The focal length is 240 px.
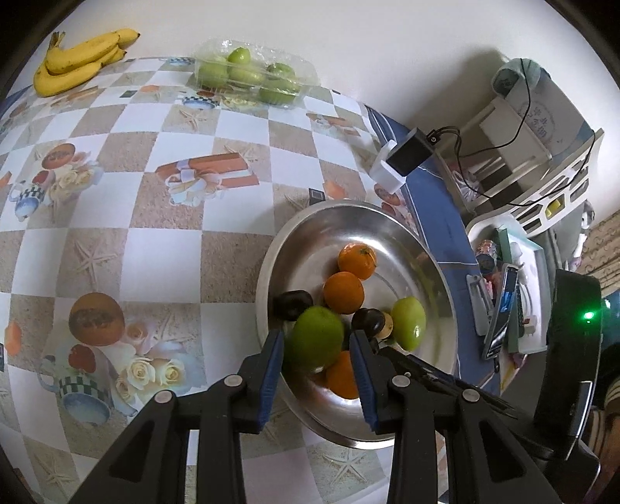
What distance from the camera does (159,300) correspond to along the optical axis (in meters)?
0.15

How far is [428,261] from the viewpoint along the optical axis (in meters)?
0.27

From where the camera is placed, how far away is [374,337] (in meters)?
0.20

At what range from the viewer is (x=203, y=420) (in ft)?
0.17

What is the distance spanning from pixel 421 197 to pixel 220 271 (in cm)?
35.9

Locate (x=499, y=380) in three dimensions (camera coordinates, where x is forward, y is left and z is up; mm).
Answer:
(340, -381, -222)

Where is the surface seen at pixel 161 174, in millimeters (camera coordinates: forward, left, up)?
(176, 143, 93)

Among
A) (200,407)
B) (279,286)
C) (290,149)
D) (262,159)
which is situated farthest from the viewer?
(290,149)

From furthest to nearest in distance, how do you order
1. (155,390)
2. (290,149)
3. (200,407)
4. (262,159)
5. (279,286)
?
1. (290,149)
2. (262,159)
3. (279,286)
4. (155,390)
5. (200,407)

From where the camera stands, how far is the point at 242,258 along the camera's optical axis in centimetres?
19.1

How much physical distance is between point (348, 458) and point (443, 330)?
0.588 feet

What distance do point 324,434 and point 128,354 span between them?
0.485ft

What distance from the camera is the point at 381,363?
92 mm

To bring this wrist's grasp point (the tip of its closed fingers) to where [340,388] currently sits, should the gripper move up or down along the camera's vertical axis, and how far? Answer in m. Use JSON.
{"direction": "down", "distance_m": 0.051}

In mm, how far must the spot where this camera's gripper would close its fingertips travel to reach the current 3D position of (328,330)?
28

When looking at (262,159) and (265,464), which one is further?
(262,159)

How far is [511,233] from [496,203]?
85 millimetres

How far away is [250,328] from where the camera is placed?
0.571 ft

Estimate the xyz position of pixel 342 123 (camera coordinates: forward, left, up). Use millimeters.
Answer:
(351, -50, 257)

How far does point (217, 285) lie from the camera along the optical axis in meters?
0.17

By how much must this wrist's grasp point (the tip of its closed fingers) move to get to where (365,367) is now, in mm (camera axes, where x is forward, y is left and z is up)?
(-40, -21, -4)

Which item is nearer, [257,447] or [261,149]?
[257,447]

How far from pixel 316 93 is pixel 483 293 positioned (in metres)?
0.48

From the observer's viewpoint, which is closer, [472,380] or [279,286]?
[279,286]

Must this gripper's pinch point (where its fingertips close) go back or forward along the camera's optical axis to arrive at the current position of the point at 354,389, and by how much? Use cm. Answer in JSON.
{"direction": "forward", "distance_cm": 2.9}

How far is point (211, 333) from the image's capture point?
159 mm

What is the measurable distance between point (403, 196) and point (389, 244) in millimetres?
133
